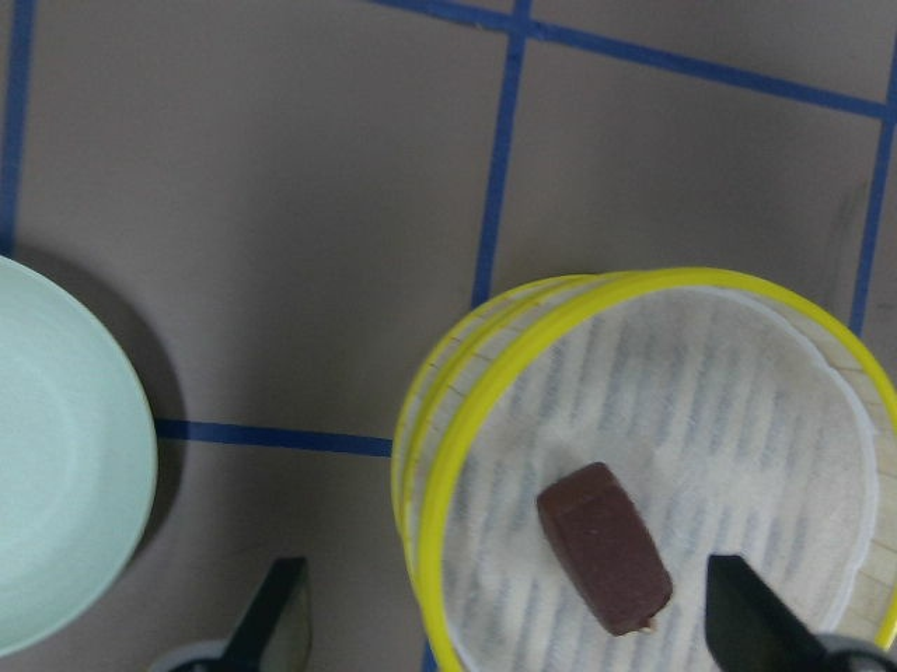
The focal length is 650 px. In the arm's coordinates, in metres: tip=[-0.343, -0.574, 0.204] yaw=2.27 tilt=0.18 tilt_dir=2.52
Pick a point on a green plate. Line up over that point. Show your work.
Green plate: pixel (76, 420)
Going straight down, the gripper lands at: (447, 480)
Gap right in the image: about -0.171 m
Gap up in the image: about 0.008 m
Image right, in the arm's axes = (cos(yaw), sin(yaw)) = (cos(2.27), sin(2.27)) = (-0.644, 0.765)
Image up, in the arm's axes = (-sin(yaw), cos(yaw)) = (-0.765, -0.644)
Move = gap right * image right + gap up * image up = -0.171 * (-0.644, 0.765) + 0.008 * (-0.765, -0.644) = (0.104, -0.136) m
Target = tip + move = (-0.343, -0.574) + (0.104, -0.136) = (-0.239, -0.710) m
Length of the move = sqrt(0.104^2 + (-0.136)^2) = 0.171 m
Lined up to begin with (within 0.02 m)? 0.171 >= 0.02, so no
